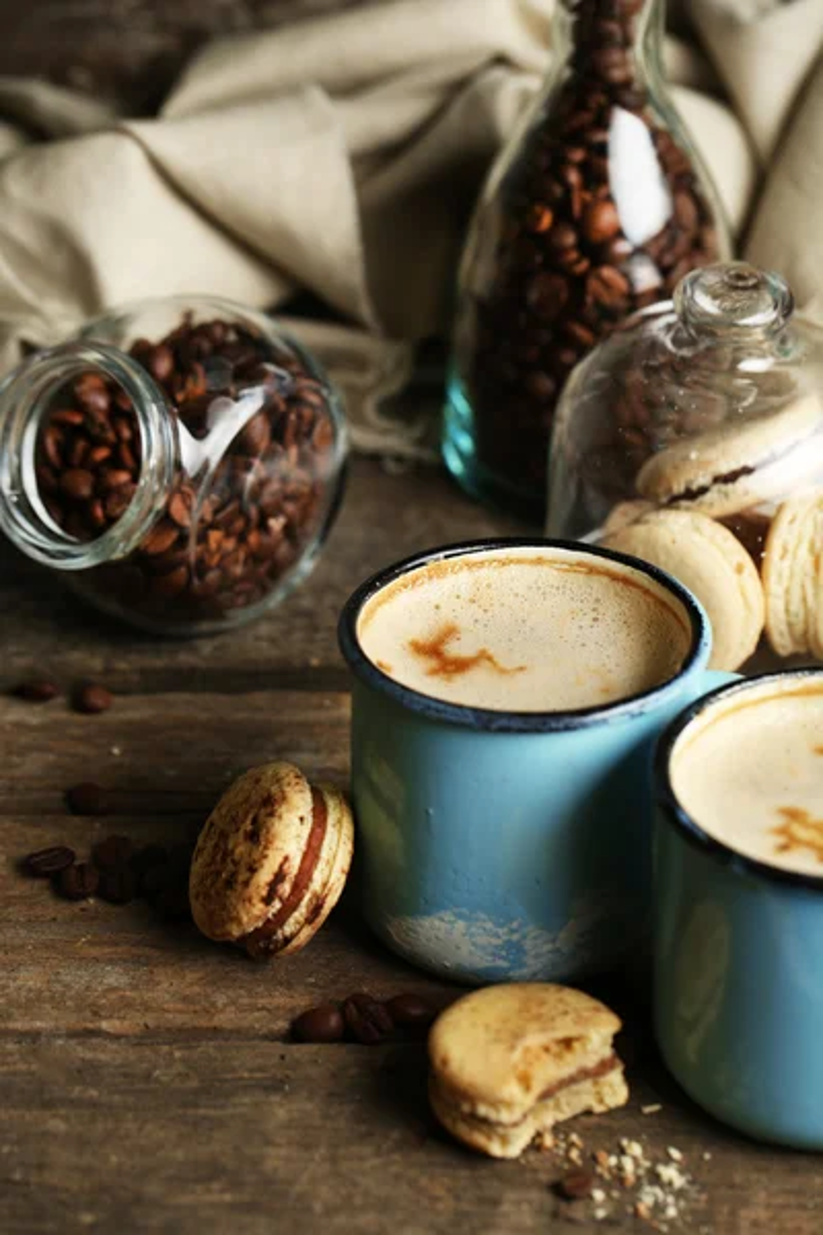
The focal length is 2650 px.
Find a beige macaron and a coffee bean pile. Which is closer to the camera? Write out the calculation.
Beige macaron: at (270, 861), depth ≈ 59.0 cm
Coffee bean pile: at (206, 497), depth ≈ 71.5 cm
Comparison: 59.0 < 71.5
Closer: beige macaron
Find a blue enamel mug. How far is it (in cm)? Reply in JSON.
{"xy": [509, 799], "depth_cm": 57.2}
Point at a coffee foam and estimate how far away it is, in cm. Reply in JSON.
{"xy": [527, 630], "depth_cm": 61.4}
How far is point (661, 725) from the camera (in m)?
0.576
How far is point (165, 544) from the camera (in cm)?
71.2
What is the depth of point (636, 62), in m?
0.770
